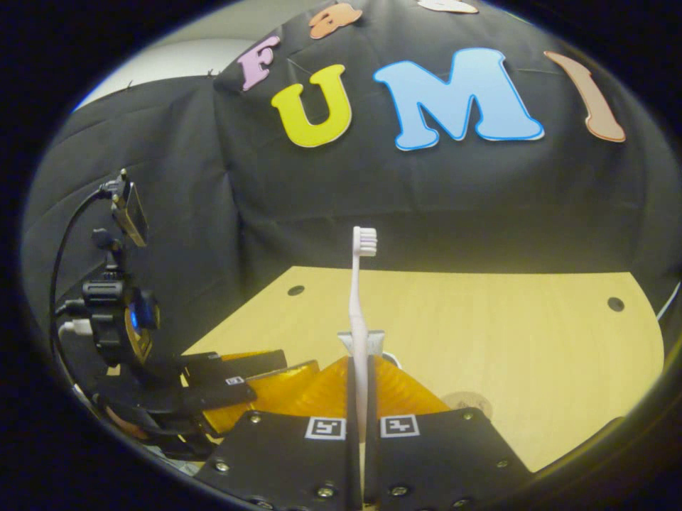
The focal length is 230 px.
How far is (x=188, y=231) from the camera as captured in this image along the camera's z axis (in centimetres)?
80.8

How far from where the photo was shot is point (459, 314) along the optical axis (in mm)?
394

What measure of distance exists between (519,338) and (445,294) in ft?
0.702

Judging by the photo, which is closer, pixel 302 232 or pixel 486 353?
pixel 486 353

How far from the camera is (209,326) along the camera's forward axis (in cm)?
91.1

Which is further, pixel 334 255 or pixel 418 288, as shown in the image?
pixel 334 255

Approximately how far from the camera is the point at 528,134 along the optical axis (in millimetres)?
271

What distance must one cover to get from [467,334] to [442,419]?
1.155 feet

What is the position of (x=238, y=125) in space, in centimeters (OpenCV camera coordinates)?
(-44.7, -62.0, 75.1)

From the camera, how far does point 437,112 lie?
1.258 feet

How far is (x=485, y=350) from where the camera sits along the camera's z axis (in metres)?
0.291

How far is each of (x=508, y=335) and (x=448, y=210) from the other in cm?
33.8

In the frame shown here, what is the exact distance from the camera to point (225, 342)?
494 millimetres

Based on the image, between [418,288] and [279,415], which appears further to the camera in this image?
[418,288]

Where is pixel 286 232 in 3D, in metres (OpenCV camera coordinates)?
(-0.211, -0.101, 0.864)

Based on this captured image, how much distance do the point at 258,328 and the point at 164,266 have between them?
0.591m

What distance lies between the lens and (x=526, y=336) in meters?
0.273

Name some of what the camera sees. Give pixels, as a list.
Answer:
- toothbrush (359, 340)
